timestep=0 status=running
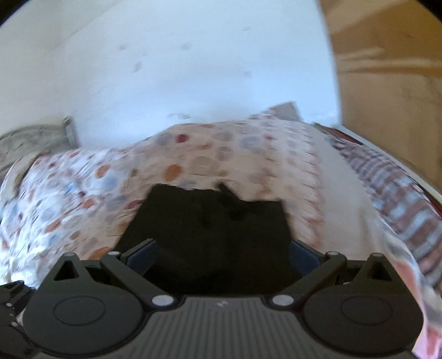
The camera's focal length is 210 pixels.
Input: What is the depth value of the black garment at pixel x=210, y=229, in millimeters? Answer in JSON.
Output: {"result_mm": 328}
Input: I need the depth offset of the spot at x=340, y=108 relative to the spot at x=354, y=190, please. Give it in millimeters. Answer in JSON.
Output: {"result_mm": 811}
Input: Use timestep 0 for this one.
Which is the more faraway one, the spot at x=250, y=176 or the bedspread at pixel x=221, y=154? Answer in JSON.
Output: {"result": "bedspread at pixel x=221, y=154"}
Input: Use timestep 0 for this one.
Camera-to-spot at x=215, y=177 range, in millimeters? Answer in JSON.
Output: {"result_mm": 498}
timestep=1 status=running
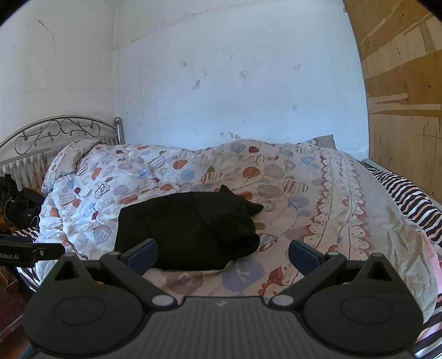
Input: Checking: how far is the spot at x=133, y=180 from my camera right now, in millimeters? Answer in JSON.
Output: {"result_mm": 724}
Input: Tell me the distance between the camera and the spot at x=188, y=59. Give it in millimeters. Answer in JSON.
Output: {"result_mm": 1506}
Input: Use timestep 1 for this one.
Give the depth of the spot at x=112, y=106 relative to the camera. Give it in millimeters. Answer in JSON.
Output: {"result_mm": 1813}
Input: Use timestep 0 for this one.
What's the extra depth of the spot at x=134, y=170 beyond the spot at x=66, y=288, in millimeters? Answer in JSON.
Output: {"result_mm": 563}
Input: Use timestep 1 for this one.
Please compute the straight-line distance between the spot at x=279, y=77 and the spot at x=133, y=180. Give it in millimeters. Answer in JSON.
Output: {"result_mm": 1306}
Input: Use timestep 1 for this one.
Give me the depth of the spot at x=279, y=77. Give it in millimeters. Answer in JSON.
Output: {"result_mm": 1362}
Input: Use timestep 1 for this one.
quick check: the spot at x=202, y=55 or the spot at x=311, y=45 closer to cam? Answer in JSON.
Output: {"result": "spot at x=311, y=45"}
